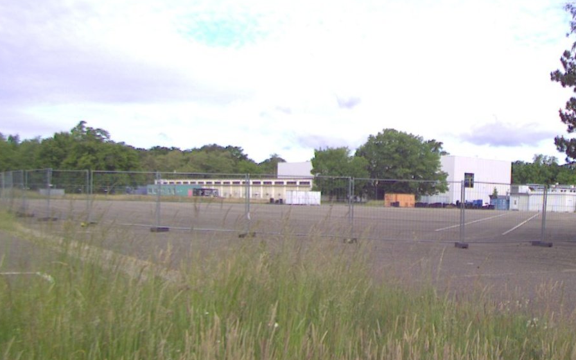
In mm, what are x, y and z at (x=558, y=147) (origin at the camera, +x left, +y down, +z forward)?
(-10104, -1190, 22701)

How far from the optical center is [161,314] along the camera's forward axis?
5.84 m

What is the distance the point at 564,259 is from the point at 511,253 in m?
1.65

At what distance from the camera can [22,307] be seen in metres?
3.83

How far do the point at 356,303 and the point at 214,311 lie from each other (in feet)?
3.98

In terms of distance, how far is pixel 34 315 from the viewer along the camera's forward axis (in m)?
4.03

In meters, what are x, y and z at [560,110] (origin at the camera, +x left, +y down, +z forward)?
(-11.25, -2.84, 25.15)

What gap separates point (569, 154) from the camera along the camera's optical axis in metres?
23.9

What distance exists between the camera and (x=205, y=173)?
21781 mm

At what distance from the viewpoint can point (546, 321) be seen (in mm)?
7567

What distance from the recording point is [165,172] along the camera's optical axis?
22552 mm

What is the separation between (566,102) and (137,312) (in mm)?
21609

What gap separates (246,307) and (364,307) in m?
1.24

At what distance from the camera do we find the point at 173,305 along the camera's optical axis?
16.2ft

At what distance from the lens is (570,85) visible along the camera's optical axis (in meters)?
23.1

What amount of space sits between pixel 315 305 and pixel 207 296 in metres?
1.00

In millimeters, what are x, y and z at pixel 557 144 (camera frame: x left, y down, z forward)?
(-10133, -1348, 22812)
